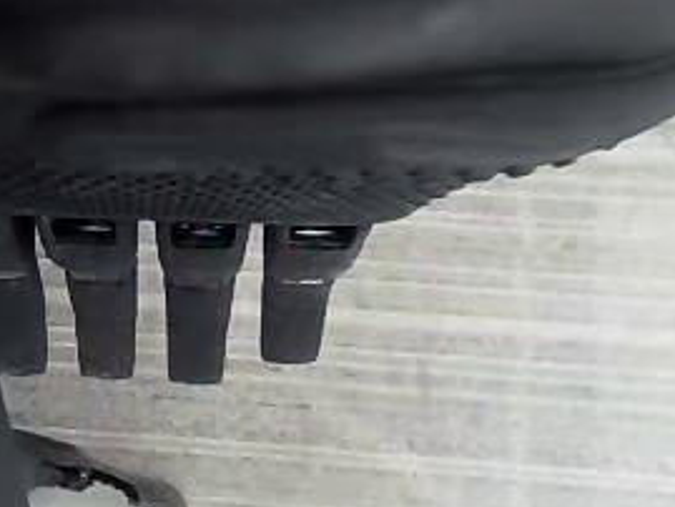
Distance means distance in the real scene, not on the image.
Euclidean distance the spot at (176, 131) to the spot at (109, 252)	5.6 centimetres
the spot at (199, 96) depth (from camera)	6.3 centimetres
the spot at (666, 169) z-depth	67.5 centimetres
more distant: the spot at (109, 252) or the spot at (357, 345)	the spot at (357, 345)
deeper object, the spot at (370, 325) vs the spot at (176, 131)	the spot at (370, 325)
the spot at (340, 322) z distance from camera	60.7 centimetres
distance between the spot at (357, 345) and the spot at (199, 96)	55.0 centimetres
